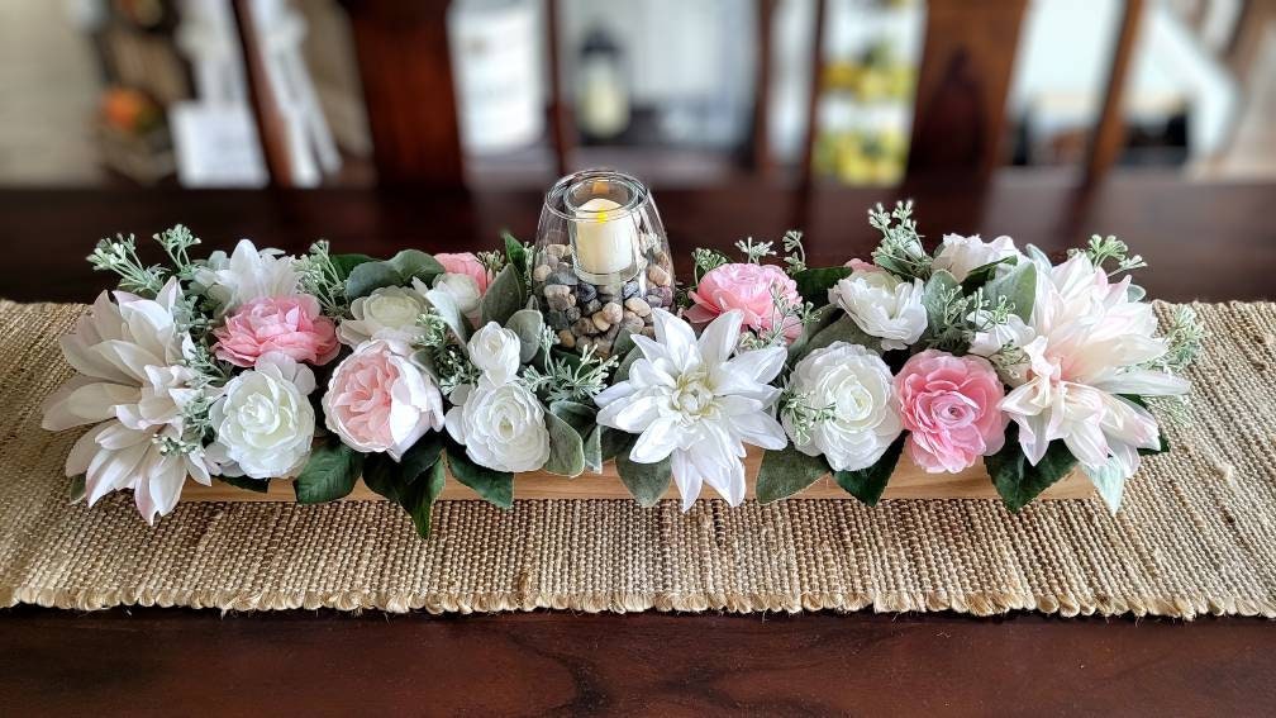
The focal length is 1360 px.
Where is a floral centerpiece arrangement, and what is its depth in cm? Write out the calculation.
Position in the image: (615, 366)
Endpoints: (52, 402), (1195, 347)
Size in pixels = √((1195 - 52)² + (402 - 347)²) = 1144 px
Physical size ≈ 73.2 cm
Distance from the camera = focal length · physical size / size in pixels = 1360 · 73.2 / 1144 = 87.0 cm
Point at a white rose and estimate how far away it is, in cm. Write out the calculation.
Position in the image: (850, 405)
Endpoints: (834, 341), (858, 467)
Size in pixels = √((858 - 834)² + (467 - 341)²) = 128 px
Physical size ≈ 8.1 cm
Distance from the camera = focal length · physical size / size in pixels = 1360 · 8.1 / 128 = 86.1 cm
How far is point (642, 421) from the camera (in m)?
0.847
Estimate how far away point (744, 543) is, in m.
0.919
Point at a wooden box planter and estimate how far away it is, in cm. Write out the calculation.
Position in the image: (609, 485)
Endpoints: (187, 491), (1088, 479)
Size in pixels = √((1088 - 187)² + (491 - 479)²) = 901 px
Physical size ≈ 61.9 cm
Distance from the camera = focal length · physical size / size in pixels = 1360 · 61.9 / 901 = 93.4 cm
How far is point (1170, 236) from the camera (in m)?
1.219
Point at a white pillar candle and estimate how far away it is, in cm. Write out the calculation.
Position in the image: (604, 238)
Endpoints: (596, 196), (610, 272)
Size in pixels = √((610 - 596)² + (272 - 196)²) = 77 px
Physical size ≈ 4.9 cm
Distance from the camera = focal length · physical size / size in pixels = 1360 · 4.9 / 77 = 86.5 cm
